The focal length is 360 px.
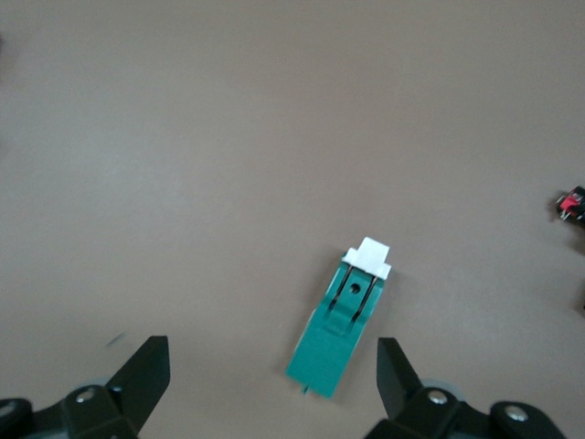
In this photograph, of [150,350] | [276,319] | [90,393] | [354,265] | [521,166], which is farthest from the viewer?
[521,166]

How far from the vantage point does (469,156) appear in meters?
0.368

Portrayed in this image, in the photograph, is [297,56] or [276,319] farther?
[297,56]

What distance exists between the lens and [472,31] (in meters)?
0.405

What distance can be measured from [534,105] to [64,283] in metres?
0.525

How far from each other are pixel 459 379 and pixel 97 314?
13.61 inches

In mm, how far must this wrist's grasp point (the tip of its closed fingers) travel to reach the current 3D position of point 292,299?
176

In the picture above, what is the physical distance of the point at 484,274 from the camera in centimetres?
33.7

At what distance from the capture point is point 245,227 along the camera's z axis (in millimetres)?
360

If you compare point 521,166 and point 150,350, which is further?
point 521,166

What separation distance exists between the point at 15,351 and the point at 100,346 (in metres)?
0.082

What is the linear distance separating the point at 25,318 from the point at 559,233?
1.744 ft

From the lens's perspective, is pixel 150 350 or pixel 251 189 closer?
pixel 150 350

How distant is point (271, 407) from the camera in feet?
1.036

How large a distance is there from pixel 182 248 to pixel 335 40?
0.292 metres

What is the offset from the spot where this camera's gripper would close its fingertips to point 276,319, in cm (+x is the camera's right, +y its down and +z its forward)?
(-0.8, 2.9, 17.1)

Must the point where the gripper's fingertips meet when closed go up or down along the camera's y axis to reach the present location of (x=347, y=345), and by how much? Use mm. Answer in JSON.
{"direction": "down", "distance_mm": 40}

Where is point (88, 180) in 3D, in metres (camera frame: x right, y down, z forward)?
(-0.224, -0.046, 0.381)

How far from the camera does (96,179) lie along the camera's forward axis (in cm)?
38.0

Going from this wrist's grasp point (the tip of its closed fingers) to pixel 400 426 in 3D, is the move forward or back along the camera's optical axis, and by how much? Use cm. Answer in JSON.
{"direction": "back", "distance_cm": 7.8}

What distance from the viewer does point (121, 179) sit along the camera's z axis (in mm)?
379

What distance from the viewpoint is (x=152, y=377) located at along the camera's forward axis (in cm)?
13.5

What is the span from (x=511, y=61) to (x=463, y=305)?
27.8 cm

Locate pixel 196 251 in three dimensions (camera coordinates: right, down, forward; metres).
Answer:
(-0.099, 0.029, 0.355)

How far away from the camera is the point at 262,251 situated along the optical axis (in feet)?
1.157

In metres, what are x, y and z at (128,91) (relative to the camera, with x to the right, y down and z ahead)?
(-0.193, -0.152, 0.407)

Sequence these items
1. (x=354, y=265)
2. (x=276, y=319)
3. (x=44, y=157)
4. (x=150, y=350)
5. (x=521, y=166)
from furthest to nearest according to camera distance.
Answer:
1. (x=44, y=157)
2. (x=521, y=166)
3. (x=276, y=319)
4. (x=354, y=265)
5. (x=150, y=350)
